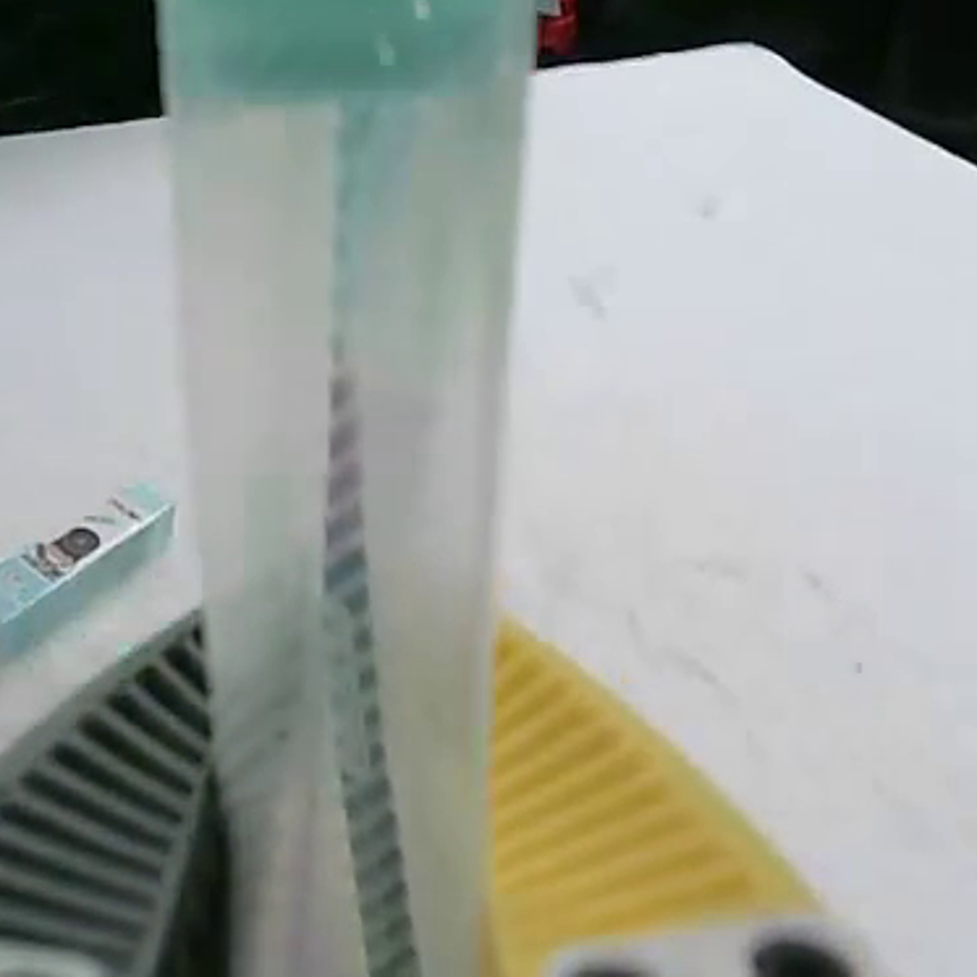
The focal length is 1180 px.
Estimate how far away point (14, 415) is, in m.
0.365
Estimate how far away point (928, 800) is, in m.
0.298
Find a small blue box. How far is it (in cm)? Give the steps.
Position in the image: (40, 585)
Endpoints: (52, 541), (90, 598)
Apparent size = √((90 - 52)² + (598 - 541)²) = 69 px
True size ≈ 1.8 cm
Depth = focal length × true size / apparent size = 1180 × 1.8 / 69 = 30.8 cm
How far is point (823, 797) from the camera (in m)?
0.294
